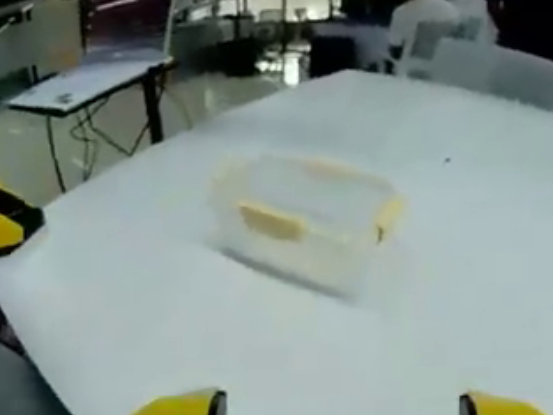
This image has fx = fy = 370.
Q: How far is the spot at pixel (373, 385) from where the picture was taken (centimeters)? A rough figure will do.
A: approximately 24 cm
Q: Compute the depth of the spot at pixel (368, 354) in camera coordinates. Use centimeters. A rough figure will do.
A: approximately 27 cm
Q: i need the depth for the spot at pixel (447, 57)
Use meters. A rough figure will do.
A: approximately 1.06 m
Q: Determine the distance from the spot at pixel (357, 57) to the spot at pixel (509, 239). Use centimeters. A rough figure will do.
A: approximately 455 cm
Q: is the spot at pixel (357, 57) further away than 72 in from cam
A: yes
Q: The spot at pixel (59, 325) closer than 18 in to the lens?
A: yes
